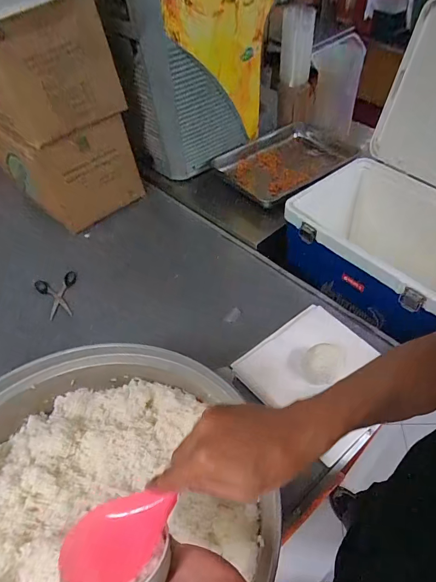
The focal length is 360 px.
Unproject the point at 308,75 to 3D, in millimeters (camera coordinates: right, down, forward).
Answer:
(377, -833, 1653)

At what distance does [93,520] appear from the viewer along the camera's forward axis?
0.287 m

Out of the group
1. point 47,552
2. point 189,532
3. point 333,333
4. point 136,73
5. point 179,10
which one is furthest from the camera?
point 136,73

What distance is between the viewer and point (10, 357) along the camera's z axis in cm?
84.8

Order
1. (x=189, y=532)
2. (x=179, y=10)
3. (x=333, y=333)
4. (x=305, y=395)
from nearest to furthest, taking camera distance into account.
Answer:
(x=189, y=532), (x=305, y=395), (x=333, y=333), (x=179, y=10)

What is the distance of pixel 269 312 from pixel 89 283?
458 mm

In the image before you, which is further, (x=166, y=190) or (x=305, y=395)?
(x=166, y=190)

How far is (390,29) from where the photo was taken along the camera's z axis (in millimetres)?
1973

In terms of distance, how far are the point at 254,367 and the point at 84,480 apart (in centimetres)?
36.3

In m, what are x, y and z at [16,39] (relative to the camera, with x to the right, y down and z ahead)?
(-0.366, -0.445, 0.833)

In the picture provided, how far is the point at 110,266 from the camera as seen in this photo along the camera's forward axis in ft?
3.229

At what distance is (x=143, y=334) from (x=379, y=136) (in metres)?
0.877

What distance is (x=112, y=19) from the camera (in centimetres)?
94.4

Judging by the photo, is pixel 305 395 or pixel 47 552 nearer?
pixel 47 552

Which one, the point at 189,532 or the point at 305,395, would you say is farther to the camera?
the point at 305,395

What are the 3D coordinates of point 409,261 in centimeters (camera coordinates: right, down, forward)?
(61.3, -8.6, 114.1)

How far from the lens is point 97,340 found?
87.7 cm

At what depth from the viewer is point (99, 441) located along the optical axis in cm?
50.4

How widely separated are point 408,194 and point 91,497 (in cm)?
99.1

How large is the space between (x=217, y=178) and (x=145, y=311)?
46.0cm

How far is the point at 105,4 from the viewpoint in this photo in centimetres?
92.4

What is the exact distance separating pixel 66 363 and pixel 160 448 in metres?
0.188

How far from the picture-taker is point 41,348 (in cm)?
86.8
